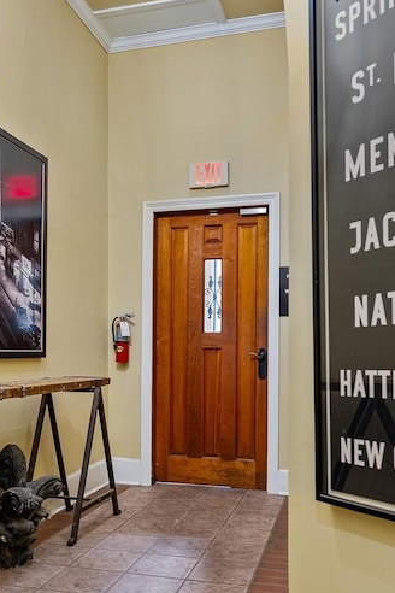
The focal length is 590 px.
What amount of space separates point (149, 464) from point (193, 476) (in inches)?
14.1

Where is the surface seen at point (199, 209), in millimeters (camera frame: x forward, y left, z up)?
(4703, -6, 662)

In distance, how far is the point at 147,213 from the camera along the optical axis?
4.79 metres

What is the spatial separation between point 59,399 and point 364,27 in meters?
2.94

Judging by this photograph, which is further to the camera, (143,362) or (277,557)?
(143,362)

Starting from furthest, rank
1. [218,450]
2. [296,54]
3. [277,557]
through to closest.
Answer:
[218,450]
[277,557]
[296,54]

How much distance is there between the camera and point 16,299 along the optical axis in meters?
3.35

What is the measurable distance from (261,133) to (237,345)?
62.9 inches

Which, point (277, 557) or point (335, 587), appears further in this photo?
point (277, 557)

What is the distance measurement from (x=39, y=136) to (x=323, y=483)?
9.41ft

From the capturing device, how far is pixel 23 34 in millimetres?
3600

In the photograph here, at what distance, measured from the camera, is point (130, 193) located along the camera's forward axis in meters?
4.83

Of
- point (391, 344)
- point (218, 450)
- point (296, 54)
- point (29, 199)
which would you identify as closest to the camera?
point (391, 344)

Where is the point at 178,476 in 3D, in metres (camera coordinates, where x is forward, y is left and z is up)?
(4.62, 0.15, -1.44)

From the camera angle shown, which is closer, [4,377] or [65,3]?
[4,377]

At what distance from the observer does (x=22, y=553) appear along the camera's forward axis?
2.78 m

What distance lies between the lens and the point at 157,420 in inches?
185

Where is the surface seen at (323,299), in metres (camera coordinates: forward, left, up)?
(1.82, -0.38, -0.01)

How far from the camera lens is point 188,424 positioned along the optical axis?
4653 millimetres

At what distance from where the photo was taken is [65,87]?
163 inches

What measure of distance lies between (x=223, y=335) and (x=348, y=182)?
293 centimetres

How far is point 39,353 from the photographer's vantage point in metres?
3.59

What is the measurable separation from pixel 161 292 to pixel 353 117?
313 centimetres
